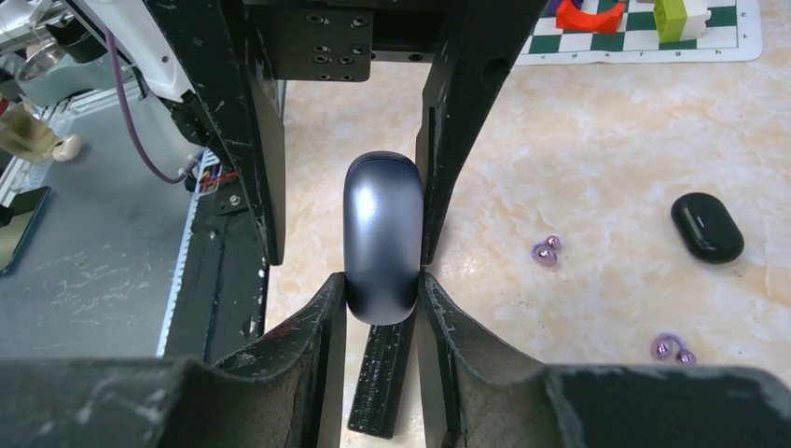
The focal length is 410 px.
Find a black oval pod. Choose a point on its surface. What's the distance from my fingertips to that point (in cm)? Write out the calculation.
Where the fingertips would meet: pixel (384, 282), depth ≈ 14.9 cm
Black oval pod: pixel (707, 228), depth ≈ 33.2 cm
Forward = object depth - fingertip depth = 33.2 - 14.9 = 18.3 cm
Right of the fingertips ≈ 26.3 cm
Down from the fingertips ≈ -1.9 cm
Total distance = √(forward² + right² + down²) = √(18.3² + 26.3² + (-1.9)²) = 32.1 cm
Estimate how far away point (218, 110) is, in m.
0.12
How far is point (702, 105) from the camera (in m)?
0.42
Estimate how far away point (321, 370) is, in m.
0.07
